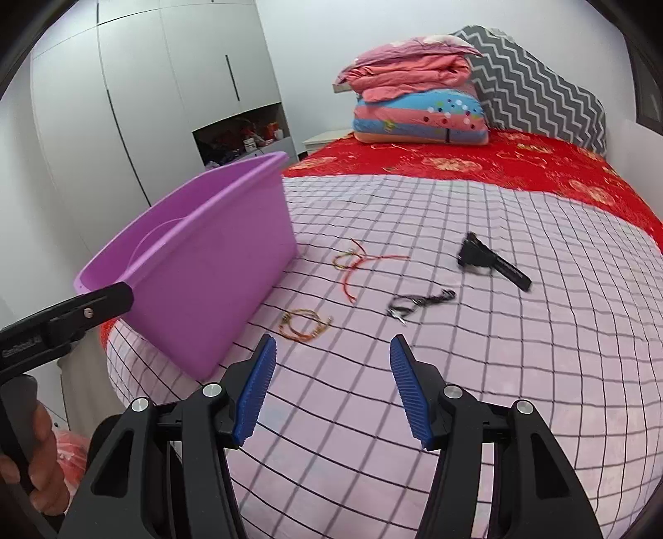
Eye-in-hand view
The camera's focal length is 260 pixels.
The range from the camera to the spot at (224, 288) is 0.31 m.
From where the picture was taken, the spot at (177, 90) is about 1.13 m away.
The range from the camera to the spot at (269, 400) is 0.27 m.
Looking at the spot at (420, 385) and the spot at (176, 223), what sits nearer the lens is the spot at (420, 385).
